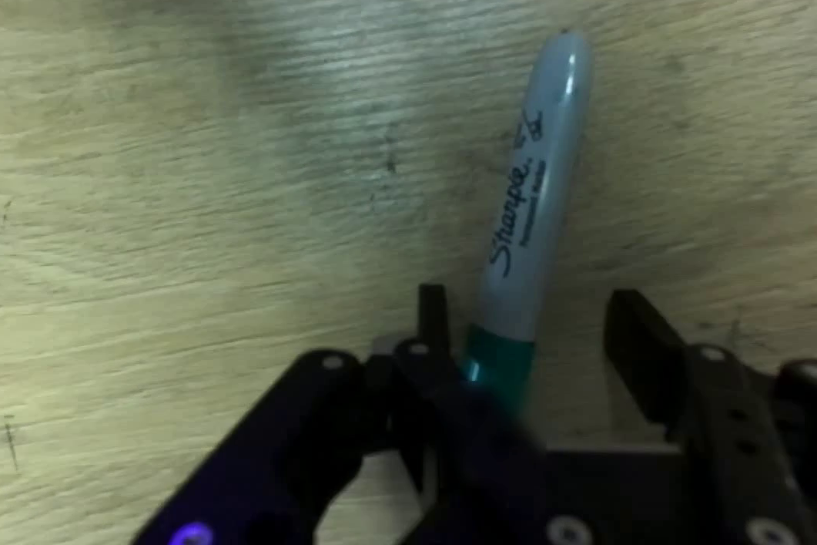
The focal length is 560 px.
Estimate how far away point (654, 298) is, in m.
0.180
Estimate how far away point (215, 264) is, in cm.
18.8
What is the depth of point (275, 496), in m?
0.083
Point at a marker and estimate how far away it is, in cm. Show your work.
Location: (555, 102)
Edge pixels: (497, 212), (560, 226)
Size in the image = sqrt((560 - 497)^2 + (226 - 212)^2) = 65 px
Actual size: about 1.9 cm
Distance from the camera = focal length * actual size / size in the image = 560 * 1.9 / 65 = 16.4 cm
